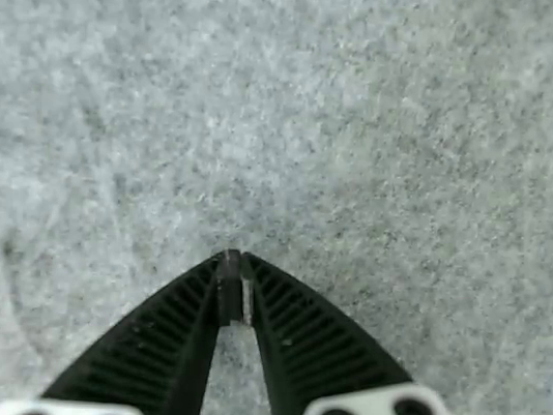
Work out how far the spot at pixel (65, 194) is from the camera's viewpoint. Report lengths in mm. 110mm.
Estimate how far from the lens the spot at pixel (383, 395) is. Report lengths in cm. 7.8cm or so.
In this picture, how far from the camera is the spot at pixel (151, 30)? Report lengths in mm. It's about 106mm away.
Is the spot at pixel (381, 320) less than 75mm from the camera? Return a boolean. False
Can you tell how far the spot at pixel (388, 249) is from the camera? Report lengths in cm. Roughly 12.7cm.
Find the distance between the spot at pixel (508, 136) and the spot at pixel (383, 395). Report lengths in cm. About 8.2cm, straight-line.
